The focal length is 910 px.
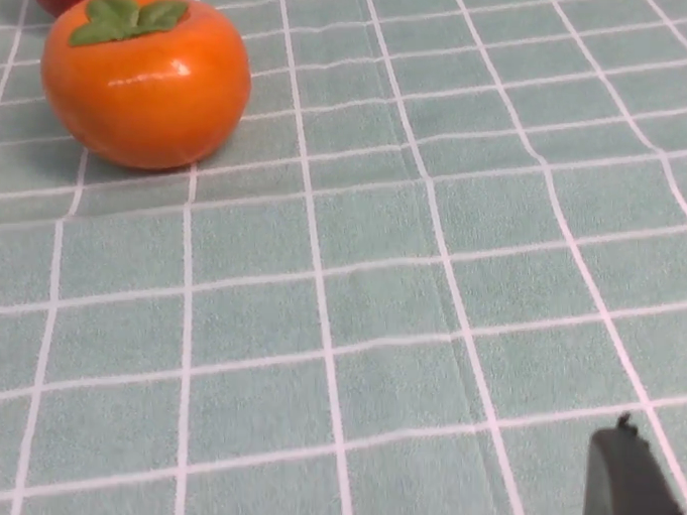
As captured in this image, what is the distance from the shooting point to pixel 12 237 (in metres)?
0.366

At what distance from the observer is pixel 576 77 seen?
0.430 metres

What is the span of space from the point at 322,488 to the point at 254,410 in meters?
0.038

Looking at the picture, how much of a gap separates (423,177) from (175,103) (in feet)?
0.343

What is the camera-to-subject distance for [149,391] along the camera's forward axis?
0.300 meters

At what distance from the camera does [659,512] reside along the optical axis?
9.1 centimetres

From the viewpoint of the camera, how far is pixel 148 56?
0.362 metres

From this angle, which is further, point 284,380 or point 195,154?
point 195,154

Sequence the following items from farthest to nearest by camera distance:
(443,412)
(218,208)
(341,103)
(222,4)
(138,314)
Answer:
1. (222,4)
2. (341,103)
3. (218,208)
4. (138,314)
5. (443,412)

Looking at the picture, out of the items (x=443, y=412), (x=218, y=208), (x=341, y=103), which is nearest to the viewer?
(x=443, y=412)

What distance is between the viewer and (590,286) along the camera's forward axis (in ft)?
1.049

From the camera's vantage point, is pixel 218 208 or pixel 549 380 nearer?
pixel 549 380

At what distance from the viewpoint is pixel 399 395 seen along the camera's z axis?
289 millimetres

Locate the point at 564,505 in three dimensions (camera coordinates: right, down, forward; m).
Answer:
(0.062, 0.069, 0.253)

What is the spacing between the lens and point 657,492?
9.4cm

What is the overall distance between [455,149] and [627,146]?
0.072 meters

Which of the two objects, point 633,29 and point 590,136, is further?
point 633,29

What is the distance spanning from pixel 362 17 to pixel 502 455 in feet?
0.988

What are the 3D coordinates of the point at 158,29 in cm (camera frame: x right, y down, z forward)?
(-7.5, -9.2, 37.4)

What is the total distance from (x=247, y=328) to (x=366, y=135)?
12.8 centimetres

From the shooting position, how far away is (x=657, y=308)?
1.013 ft

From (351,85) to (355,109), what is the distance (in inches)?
0.88

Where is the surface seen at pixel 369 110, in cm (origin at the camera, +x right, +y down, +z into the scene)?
(1.2, -6.8, 42.5)
